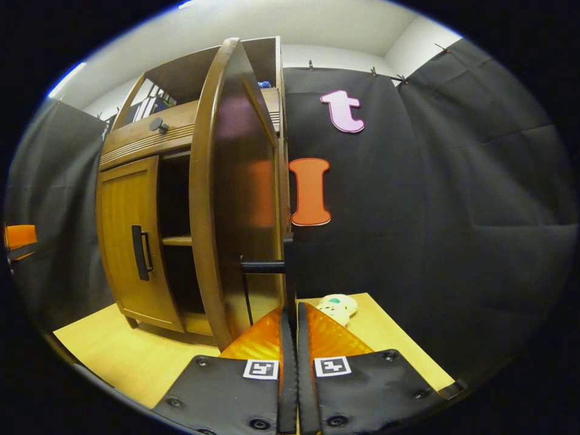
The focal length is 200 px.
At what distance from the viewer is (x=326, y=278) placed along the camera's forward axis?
77.1 cm

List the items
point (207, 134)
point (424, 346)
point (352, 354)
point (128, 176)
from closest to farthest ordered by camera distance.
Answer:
point (352, 354) → point (207, 134) → point (128, 176) → point (424, 346)

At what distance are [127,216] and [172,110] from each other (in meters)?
0.325

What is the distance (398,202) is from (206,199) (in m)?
0.818

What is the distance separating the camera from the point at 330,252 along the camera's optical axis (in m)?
0.767

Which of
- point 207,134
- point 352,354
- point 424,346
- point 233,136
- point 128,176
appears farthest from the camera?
point 424,346

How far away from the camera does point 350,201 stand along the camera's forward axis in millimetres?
755

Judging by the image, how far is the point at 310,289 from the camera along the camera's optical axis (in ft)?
2.545

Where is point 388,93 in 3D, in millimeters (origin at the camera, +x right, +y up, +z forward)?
(530, 759, 744)

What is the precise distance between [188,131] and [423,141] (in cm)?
94.2

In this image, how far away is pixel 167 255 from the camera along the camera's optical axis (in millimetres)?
386

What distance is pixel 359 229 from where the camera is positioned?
755mm

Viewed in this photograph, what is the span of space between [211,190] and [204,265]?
0.044 m

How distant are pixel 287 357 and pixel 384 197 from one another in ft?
2.629

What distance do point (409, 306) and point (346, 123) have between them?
1.008m

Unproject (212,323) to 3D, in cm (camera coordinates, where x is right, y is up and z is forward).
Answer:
(-4.6, -7.1, 9.3)

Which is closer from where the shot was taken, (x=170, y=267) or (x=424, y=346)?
(x=170, y=267)

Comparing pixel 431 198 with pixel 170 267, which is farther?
pixel 431 198

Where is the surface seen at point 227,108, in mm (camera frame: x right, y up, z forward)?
(-41, 83, 107)

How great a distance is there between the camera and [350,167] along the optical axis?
0.752m

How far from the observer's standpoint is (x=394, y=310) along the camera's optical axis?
28.81 inches

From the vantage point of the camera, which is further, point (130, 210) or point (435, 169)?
point (435, 169)

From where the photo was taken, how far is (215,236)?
0.310 feet
